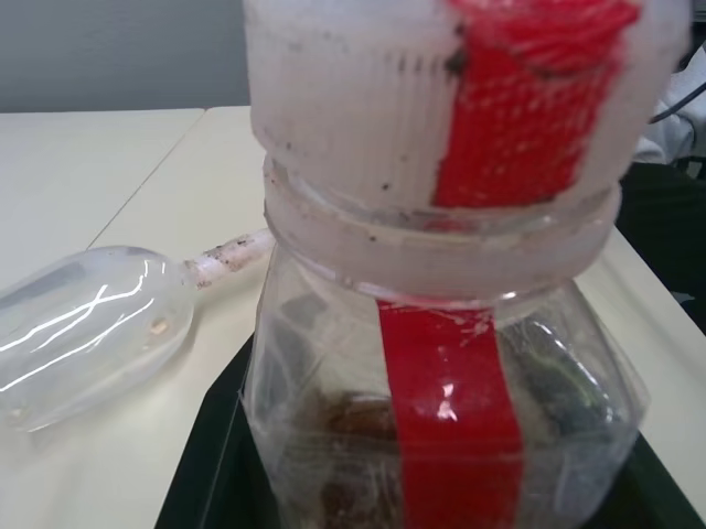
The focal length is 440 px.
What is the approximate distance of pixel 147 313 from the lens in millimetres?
209

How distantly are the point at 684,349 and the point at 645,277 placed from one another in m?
0.049

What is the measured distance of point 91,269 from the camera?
203 mm

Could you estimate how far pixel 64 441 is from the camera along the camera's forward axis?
0.638ft

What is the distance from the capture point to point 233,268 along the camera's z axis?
23.4 centimetres

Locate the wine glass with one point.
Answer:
(84, 331)

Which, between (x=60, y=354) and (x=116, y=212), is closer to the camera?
(x=60, y=354)

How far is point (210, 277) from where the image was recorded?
0.224 meters

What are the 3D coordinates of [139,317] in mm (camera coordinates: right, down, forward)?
(-102, 24, 208)

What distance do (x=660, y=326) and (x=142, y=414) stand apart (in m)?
0.261

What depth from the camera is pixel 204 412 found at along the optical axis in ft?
0.228

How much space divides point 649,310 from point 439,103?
0.573ft

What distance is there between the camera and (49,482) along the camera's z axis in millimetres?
182

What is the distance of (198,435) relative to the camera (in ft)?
0.211

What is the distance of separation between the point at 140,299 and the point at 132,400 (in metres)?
0.049

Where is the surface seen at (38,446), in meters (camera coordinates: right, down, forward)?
(-0.140, 0.080, 0.192)

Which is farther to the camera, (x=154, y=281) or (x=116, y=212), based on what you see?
(x=116, y=212)
